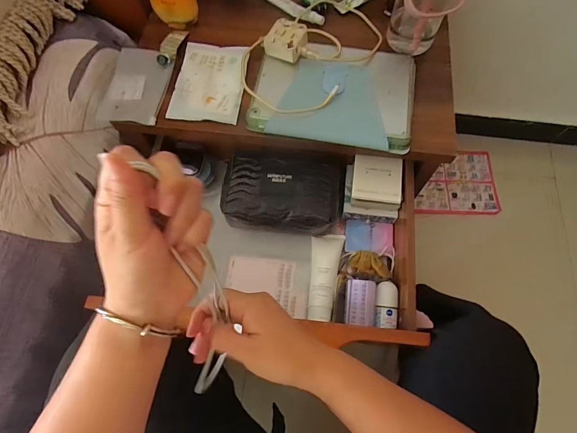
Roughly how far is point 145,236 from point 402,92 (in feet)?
1.55

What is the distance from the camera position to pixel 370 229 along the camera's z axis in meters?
0.62

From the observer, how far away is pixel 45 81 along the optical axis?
22.05 inches

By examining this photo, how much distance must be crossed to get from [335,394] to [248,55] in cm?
52.8

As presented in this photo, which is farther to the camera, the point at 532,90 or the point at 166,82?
the point at 532,90

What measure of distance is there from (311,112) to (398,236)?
9.96 inches

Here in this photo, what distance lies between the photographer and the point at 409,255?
516 mm

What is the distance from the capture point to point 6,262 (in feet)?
1.50

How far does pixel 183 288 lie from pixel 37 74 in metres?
0.52

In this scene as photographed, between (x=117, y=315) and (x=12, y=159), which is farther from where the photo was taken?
(x=12, y=159)

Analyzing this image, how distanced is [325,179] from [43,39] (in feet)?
1.63

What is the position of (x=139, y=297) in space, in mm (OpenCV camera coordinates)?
(-95, 52, 227)

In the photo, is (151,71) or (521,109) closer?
(151,71)

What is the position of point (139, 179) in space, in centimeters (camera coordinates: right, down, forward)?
(-8.8, -2.2, 20.9)

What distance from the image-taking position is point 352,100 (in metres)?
0.55

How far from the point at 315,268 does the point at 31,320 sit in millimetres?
411

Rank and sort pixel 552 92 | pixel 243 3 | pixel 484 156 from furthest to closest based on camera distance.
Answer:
pixel 552 92 > pixel 484 156 > pixel 243 3

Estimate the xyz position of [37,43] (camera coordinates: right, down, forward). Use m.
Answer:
(-0.387, -0.267, 0.556)

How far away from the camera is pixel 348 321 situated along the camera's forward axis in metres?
0.52

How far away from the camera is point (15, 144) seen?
51.6 centimetres

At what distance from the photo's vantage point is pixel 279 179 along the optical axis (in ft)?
1.87

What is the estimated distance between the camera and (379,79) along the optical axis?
0.56 m

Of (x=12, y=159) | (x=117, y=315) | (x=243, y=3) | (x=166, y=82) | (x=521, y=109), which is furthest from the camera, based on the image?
(x=521, y=109)
